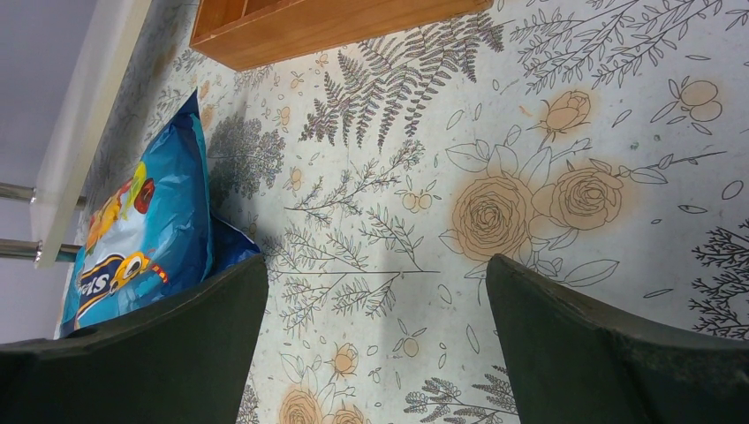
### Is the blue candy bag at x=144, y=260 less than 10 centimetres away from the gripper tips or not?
no

